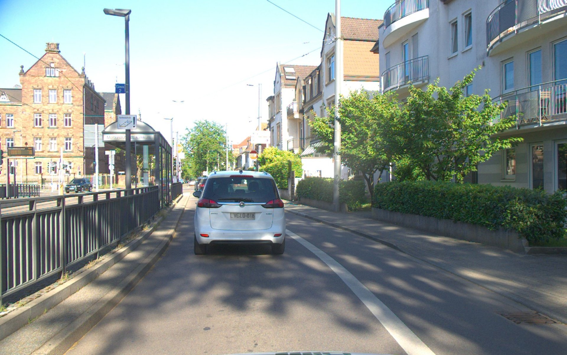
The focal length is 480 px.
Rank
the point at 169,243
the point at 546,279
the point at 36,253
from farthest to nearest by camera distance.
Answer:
the point at 169,243
the point at 546,279
the point at 36,253

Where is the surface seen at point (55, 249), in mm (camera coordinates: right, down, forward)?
(-2684, 825, 5514)

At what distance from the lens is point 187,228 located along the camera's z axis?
14.4 metres

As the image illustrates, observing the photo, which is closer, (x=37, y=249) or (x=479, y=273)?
(x=37, y=249)

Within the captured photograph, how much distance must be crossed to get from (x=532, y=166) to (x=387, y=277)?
994 centimetres

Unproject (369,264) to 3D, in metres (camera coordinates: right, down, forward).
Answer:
(1.46, 1.54, 8.59)

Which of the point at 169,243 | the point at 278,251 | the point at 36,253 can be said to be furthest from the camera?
the point at 169,243

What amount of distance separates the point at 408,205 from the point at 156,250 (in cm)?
780

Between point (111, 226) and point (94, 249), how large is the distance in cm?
97

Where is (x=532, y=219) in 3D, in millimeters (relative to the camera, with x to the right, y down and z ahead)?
(4715, 830, 9190)

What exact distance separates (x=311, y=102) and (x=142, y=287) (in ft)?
133

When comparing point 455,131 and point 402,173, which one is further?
point 402,173

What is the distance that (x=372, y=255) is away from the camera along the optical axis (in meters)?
9.67

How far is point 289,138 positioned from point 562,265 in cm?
4534

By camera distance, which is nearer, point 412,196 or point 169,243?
point 169,243

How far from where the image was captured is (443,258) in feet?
30.2

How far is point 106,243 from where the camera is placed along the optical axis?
765cm

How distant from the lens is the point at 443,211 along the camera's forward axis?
1216 cm

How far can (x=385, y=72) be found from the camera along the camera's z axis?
1043 inches

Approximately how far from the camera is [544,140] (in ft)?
47.5

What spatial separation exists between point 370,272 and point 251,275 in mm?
1954

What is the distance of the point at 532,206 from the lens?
30.4 ft

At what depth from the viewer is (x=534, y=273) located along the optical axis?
752 cm
